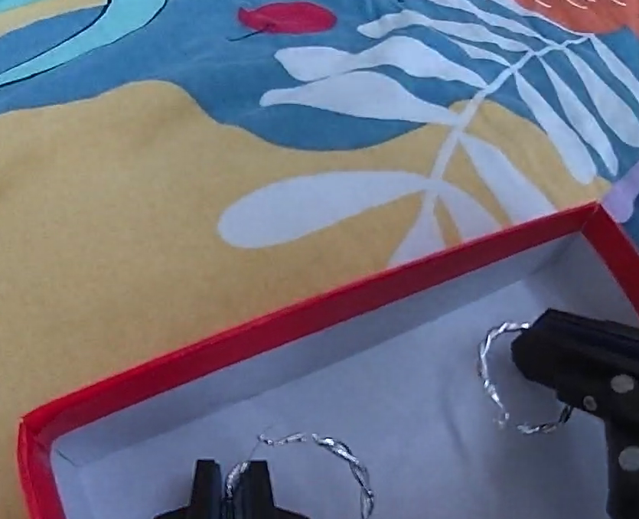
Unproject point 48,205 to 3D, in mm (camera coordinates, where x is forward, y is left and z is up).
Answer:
(157, 101, 25)

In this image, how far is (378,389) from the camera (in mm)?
138

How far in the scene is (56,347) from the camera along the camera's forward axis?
0.415ft

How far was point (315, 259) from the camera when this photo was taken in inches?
6.28

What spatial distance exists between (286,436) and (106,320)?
6.6 cm

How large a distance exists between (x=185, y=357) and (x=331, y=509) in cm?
6.0

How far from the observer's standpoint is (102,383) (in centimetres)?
8.8

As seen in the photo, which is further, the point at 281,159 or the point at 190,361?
the point at 281,159

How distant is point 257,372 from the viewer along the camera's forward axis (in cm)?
11.9

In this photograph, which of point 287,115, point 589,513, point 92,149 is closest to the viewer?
point 589,513

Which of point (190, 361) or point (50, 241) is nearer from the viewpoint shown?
point (190, 361)

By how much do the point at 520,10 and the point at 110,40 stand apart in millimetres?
349

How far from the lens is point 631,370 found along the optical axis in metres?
0.108

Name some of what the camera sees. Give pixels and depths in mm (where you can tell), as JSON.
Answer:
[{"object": "red box", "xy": [161, 363], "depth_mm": 93}, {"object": "twisted silver hoop earring", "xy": [346, 478]}]

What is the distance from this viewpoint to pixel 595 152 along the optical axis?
9.57 inches

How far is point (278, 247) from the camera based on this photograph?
0.524ft

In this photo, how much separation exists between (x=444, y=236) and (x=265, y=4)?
0.698 feet

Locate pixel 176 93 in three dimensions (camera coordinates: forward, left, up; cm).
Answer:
(20.3, 6.2, 8.0)
